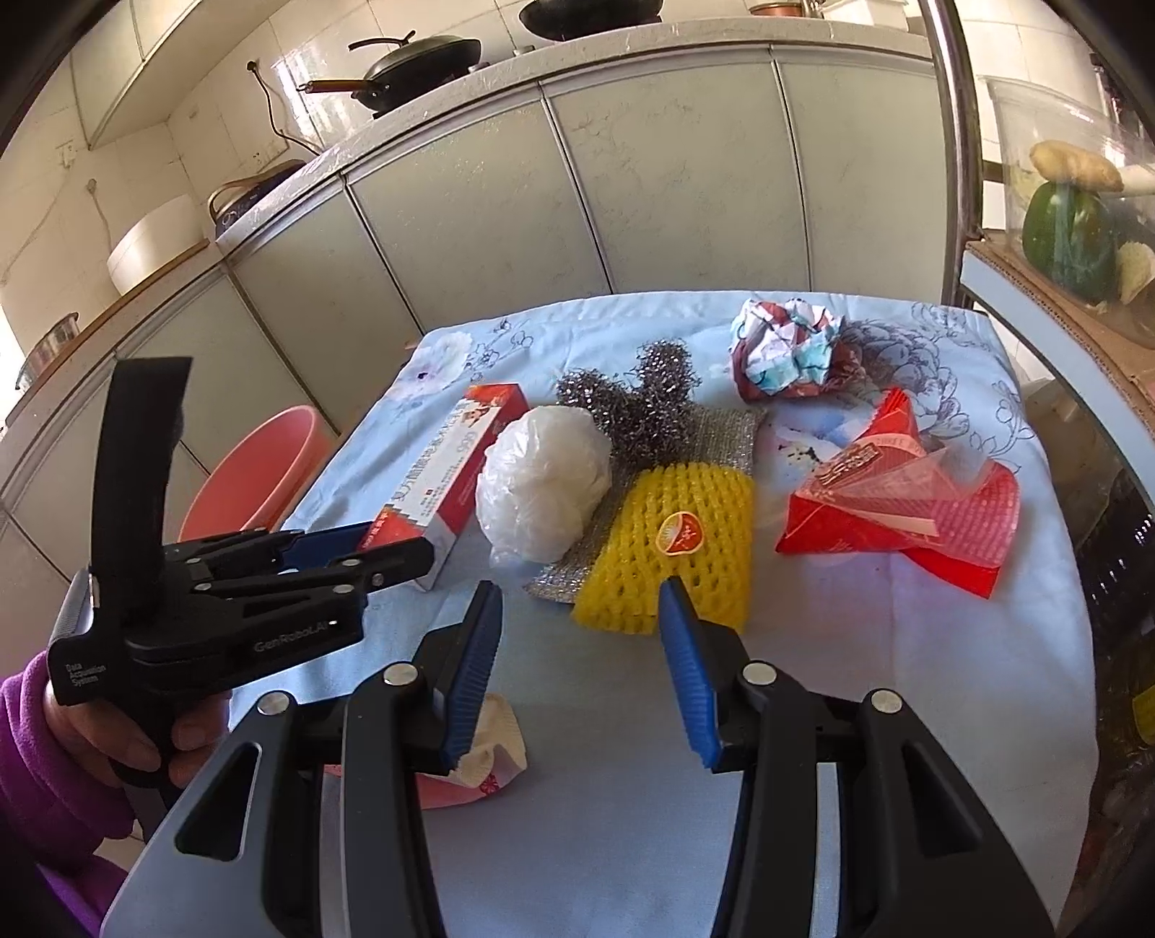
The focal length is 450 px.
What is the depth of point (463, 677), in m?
0.081
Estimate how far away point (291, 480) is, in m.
0.320
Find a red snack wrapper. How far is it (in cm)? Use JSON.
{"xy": [948, 506], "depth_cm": 11.5}
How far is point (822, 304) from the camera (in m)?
0.251
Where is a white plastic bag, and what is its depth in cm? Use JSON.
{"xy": [543, 480], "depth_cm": 16.2}
